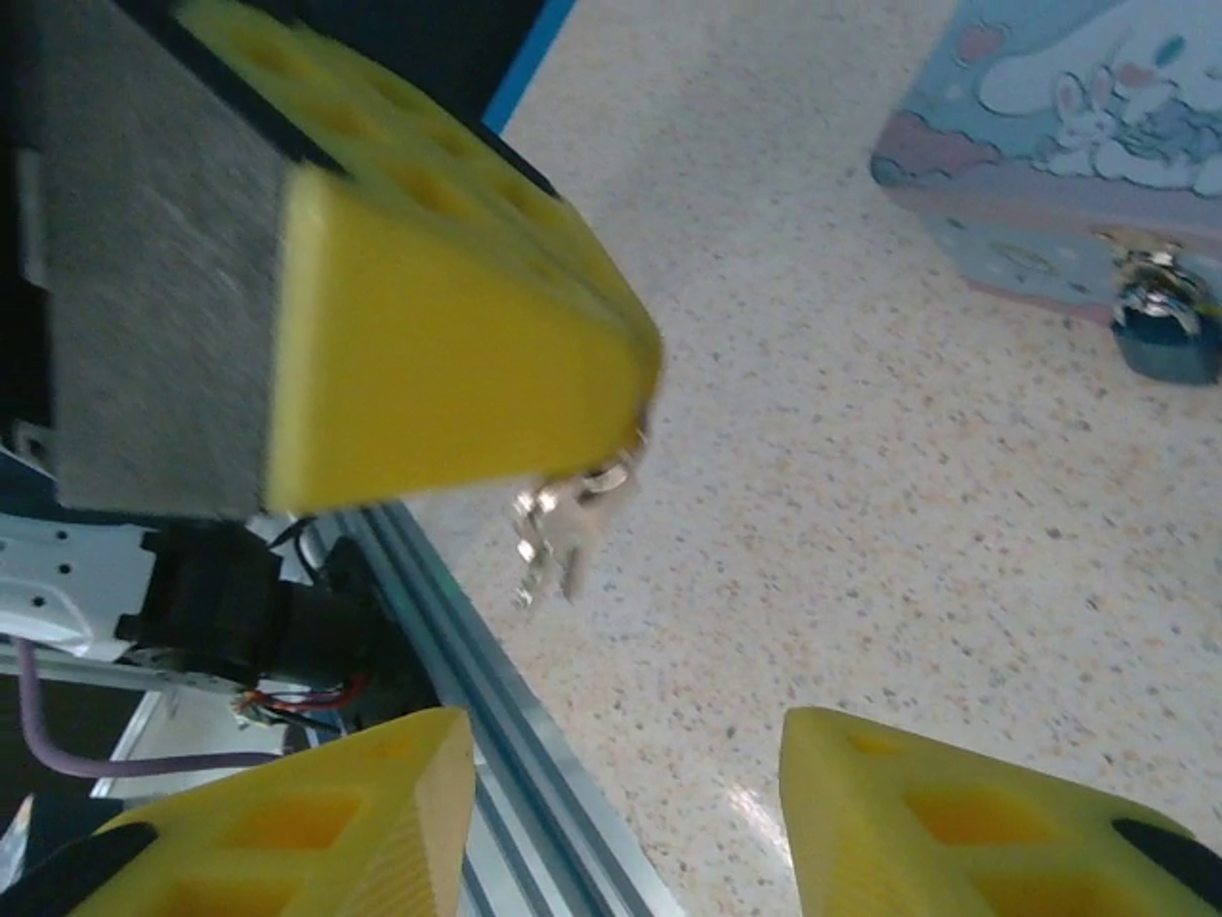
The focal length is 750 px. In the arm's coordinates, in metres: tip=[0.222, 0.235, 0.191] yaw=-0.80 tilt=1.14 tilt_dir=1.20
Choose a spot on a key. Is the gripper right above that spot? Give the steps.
Key: at (558, 522)
Where the gripper would land: (1056, 816)
Error right in the picture ≈ 0.005 m (as if seen from straight overhead; perspective puts the point's pixel left of the landing spot)
Error up in the picture ≈ 0.023 m
Picture right, in the arm's axes = (cos(yaw), sin(yaw)) = (cos(-0.80), sin(-0.80)) = (0.697, -0.717)
Picture up, in the arm's axes = (-sin(yaw), cos(yaw)) = (0.717, 0.697)
Move = error right × picture right + error up × picture up = 0.005 × (0.697, -0.717) + 0.023 × (0.717, 0.697) = (0.020, 0.012) m
Target = tip + move = (0.222, 0.235) + (0.020, 0.012) = (0.242, 0.247) m
Distance to move = √(0.020² + 0.012²) = 0.023 m
Lined up (within 0.02 m)? 0.023 ≥ 0.02, so no
